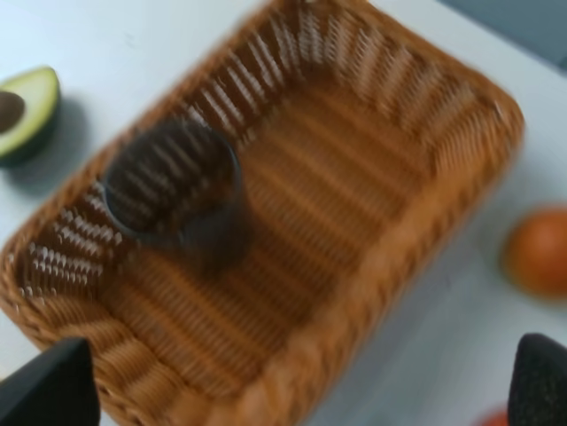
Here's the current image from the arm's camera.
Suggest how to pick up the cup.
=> Grip the cup gently by its sides or rim and lift it straight up so it clears the basket walls.
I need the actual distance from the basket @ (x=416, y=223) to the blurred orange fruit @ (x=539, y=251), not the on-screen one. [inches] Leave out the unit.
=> 3.1
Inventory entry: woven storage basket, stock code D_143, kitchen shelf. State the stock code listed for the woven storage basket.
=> The stock code listed for the woven storage basket is D_143.
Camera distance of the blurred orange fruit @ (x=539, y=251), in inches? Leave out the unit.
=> 12.7
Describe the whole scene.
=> A brown woven basket sits on a pale surface with a dark, see-through cup inside it. A cut avocado half lies to the left, and a blurry round orange-red object is on the right. Dark gripper fingers show at the lower corners.
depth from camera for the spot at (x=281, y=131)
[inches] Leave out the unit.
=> 15.6
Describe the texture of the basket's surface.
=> The basket has a woven, wicker-like texture with ribbed strands.
